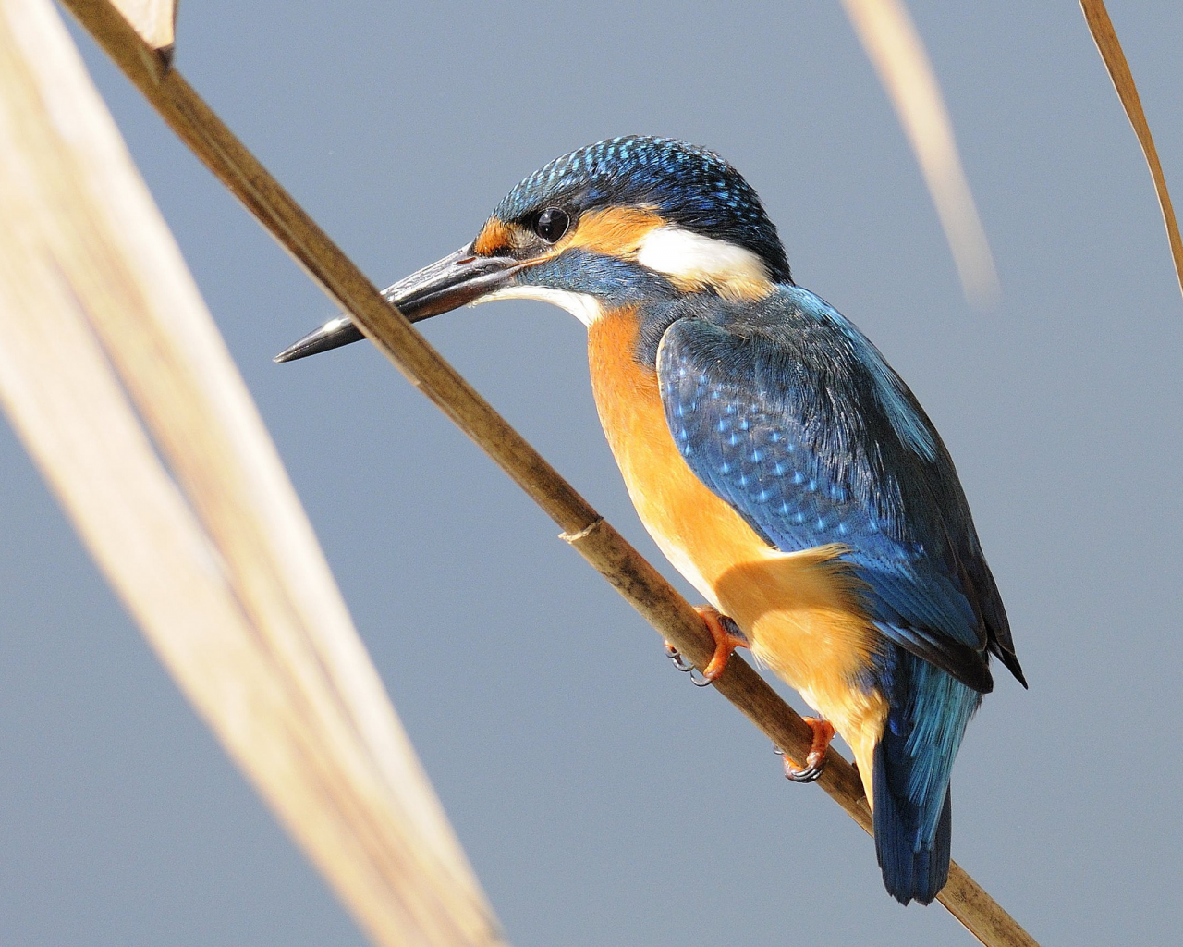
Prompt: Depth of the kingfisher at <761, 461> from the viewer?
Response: Around 244 mm

